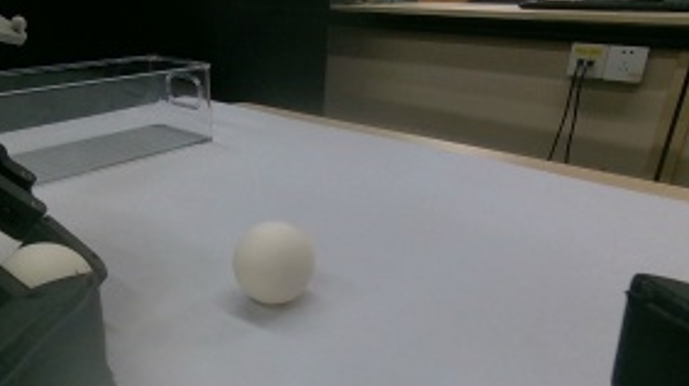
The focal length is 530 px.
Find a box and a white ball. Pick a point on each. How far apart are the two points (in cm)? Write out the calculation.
Box: pixel (81, 116), depth: about 41.4 cm
White ball: pixel (272, 262), depth: about 24.0 cm
Offset across the image: about 19.7 cm
Depth offset = 41.4 - 24.0 = 17.4 cm
Distance = sqrt(offset across the image^2 + depth offset^2) = sqrt(19.7^2 + 17.4^2) = 26.3 cm
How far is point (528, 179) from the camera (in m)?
0.414
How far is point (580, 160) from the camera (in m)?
1.460
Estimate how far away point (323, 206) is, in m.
0.373
